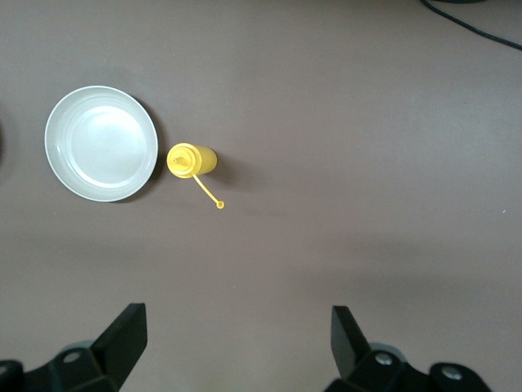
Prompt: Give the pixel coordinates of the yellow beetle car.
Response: This photo doesn't show any yellow beetle car.

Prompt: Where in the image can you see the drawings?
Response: No drawings in view, so I can't say.

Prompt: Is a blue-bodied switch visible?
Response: No

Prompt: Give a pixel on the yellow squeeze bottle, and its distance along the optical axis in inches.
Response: (192, 158), 16 in

